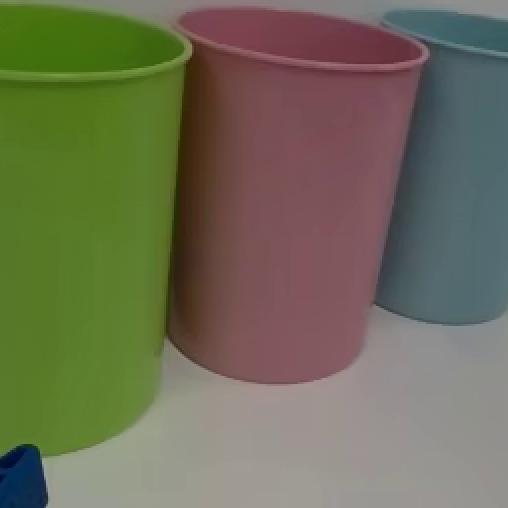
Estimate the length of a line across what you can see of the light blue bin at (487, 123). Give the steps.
Physical size: about 26.3 cm
Opposite edges: (475, 323), (484, 16)
Size in the image = sqrt((484 - 475)^2 + (323 - 16)^2) = 307 px
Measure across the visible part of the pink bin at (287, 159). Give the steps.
Physical size: about 26.8 cm
Opposite edges: (293, 380), (303, 14)
Size in the image = sqrt((303 - 293)^2 + (380 - 14)^2) = 366 px
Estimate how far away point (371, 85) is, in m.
0.460
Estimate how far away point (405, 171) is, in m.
0.601
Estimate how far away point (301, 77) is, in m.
0.443
